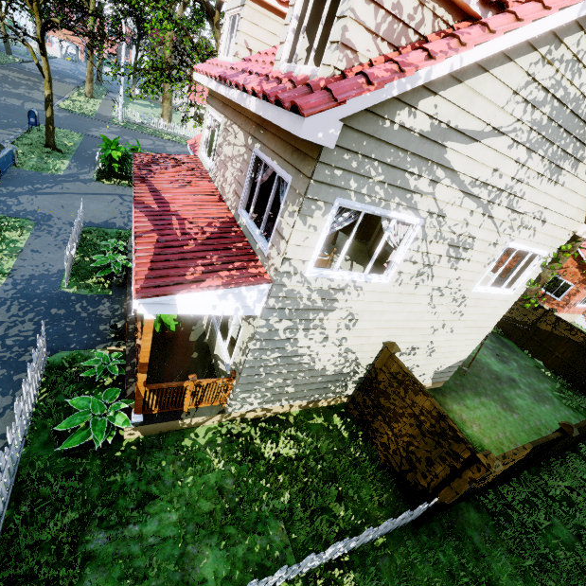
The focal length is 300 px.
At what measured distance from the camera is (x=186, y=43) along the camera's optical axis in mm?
19377

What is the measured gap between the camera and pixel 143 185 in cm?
766

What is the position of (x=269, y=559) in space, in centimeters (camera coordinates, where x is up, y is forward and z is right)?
(-451, 514, -40)

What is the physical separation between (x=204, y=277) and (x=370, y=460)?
605cm

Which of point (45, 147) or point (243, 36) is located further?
point (45, 147)

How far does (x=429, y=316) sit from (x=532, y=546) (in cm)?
565

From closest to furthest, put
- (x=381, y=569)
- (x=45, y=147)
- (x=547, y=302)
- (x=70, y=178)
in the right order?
(x=381, y=569)
(x=70, y=178)
(x=45, y=147)
(x=547, y=302)

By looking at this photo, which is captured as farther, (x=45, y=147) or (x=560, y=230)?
(x=45, y=147)

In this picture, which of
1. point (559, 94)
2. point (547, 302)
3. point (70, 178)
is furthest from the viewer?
point (547, 302)

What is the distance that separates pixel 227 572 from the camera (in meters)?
4.83

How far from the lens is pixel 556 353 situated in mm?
14943

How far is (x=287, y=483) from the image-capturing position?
6.16 meters

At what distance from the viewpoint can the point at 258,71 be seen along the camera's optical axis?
5.49 m

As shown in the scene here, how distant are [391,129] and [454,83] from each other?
1043mm

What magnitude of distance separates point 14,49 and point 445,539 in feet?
245

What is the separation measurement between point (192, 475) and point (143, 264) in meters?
4.11

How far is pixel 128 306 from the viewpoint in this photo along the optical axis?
8.43 metres

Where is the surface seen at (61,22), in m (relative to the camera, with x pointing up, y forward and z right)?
(11.63, 12.92, -9.97)

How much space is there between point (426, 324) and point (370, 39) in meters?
6.14

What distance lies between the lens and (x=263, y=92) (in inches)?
170

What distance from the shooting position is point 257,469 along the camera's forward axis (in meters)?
6.29

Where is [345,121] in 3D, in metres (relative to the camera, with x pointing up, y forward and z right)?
(2.18, 3.86, 0.66)

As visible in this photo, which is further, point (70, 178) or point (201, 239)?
point (70, 178)
